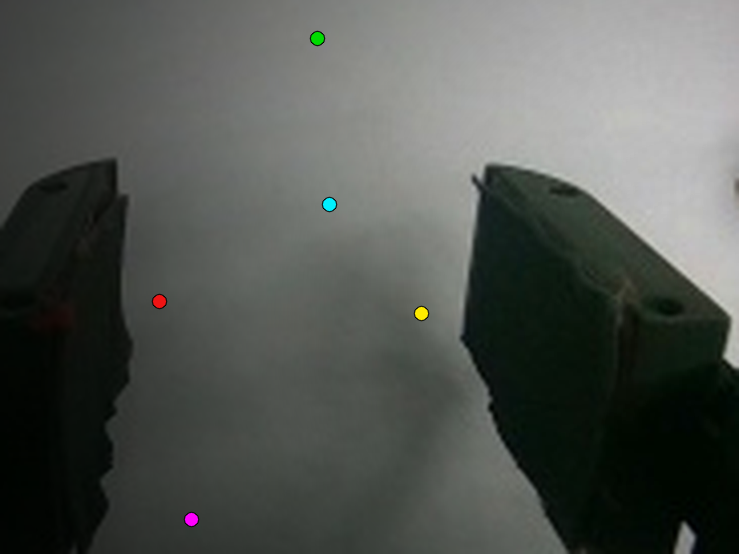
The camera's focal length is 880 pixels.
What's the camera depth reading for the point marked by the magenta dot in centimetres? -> about 10.3 centimeters
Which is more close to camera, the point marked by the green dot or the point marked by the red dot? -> the point marked by the red dot
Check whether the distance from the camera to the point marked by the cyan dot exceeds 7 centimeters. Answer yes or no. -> yes
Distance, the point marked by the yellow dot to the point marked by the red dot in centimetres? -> about 3.5 centimeters
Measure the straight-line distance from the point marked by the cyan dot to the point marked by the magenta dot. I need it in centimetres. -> about 4.7 centimeters
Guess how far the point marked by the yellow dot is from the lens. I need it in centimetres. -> about 12.1 centimeters
